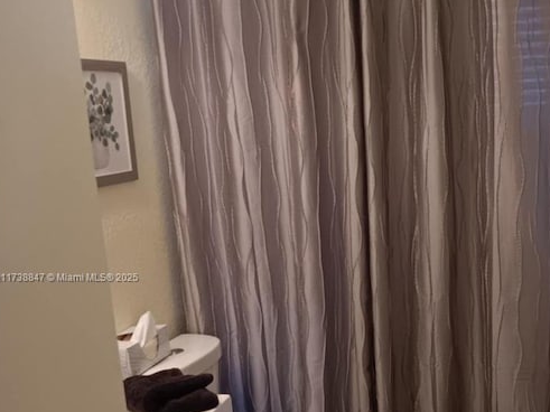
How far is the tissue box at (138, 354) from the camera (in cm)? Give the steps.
Opposite edges: (119, 356), (170, 343)
Real size: about 14.9 cm
Size in the image = sqrt((170 - 119)^2 + (356 - 343)^2) = 53 px
Focal length: about 740 px
Depth = focal length * real size / size in the image = 740 * 14.9 / 53 = 208.0 cm
